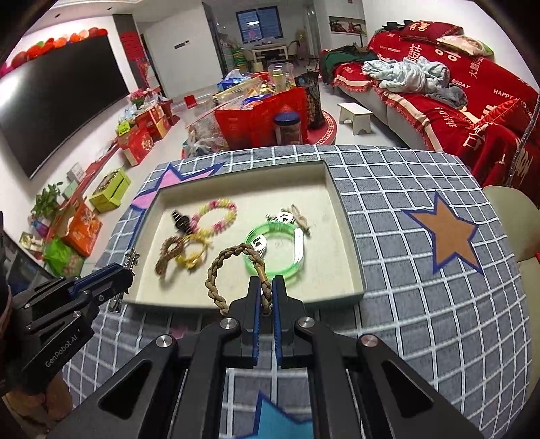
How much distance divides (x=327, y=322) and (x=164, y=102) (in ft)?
9.975

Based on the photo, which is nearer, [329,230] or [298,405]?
[298,405]

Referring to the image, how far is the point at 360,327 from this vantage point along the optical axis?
0.179 meters

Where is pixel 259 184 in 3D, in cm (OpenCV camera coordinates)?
(-0.7, -7.4, 32.5)

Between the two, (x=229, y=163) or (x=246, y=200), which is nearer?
(x=246, y=200)

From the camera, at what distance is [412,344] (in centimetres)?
15.0

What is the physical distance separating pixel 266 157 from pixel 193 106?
60.2 cm

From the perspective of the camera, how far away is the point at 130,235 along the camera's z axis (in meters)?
0.328

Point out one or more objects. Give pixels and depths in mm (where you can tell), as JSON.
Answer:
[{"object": "yellow bracelet", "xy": [195, 253]}, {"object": "brown woven bracelet", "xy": [168, 253]}, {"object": "braided brown rope bracelet", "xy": [213, 270]}, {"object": "red-covered sofa", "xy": [434, 114]}, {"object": "green bangle", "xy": [289, 270]}, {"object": "grey checked cloth", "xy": [422, 304], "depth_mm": 173}]

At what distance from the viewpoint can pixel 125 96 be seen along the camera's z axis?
1.965 metres

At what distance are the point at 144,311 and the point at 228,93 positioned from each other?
40.03 inches

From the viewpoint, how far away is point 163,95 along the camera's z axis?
3.589 metres

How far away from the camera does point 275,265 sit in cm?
23.9

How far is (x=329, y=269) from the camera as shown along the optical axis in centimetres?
22.5

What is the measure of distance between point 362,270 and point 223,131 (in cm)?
71.5

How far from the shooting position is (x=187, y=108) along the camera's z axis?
739 millimetres

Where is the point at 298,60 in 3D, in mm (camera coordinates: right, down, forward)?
(877, -4359, 3943)

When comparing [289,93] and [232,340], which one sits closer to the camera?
[232,340]
